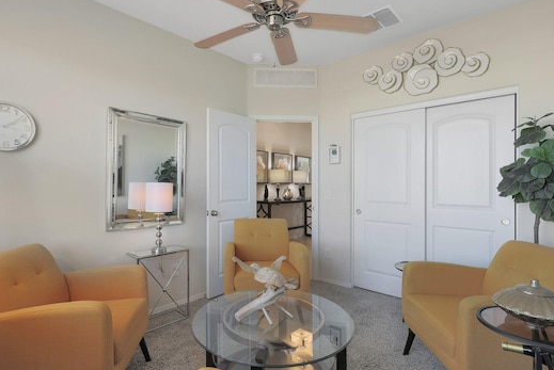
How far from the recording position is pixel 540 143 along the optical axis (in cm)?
241

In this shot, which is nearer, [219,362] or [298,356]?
[298,356]

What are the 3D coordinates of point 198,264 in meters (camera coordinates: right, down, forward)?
(-0.86, 0.86, 3.32)

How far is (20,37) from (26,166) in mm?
920

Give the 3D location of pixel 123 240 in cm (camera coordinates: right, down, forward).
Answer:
(-137, 49, 270)

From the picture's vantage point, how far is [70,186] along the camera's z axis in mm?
2352

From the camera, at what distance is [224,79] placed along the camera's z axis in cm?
360

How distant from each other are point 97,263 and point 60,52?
171 cm

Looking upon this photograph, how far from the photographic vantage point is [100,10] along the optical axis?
2.54 metres

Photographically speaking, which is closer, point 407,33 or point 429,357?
point 429,357

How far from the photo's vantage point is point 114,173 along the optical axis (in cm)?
261

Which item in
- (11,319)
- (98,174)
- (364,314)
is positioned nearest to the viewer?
(11,319)

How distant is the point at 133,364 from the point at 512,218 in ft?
10.6

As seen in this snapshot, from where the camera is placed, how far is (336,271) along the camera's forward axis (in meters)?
3.88

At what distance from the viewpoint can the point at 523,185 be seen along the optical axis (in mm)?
2425

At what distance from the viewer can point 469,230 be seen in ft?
10.0

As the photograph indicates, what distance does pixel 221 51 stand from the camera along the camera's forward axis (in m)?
3.50

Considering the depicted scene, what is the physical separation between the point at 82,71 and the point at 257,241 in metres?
2.17

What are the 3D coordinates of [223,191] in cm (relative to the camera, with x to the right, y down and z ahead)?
(-60, 7, 345)

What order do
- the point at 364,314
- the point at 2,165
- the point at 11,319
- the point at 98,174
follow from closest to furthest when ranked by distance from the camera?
the point at 11,319, the point at 2,165, the point at 98,174, the point at 364,314

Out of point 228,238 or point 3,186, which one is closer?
point 3,186

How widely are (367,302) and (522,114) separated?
221 cm

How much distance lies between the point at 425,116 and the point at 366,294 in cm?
200
